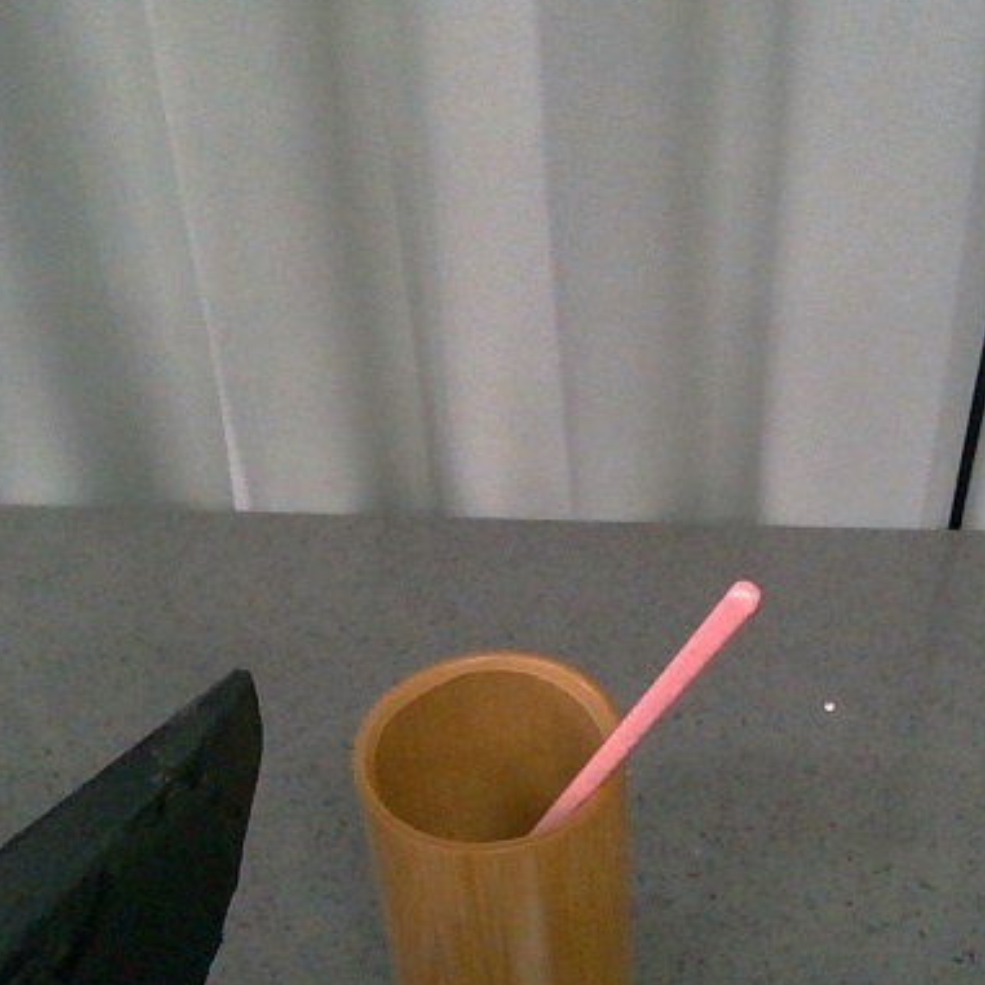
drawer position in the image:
drawer not found
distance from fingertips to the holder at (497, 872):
199 millimeters
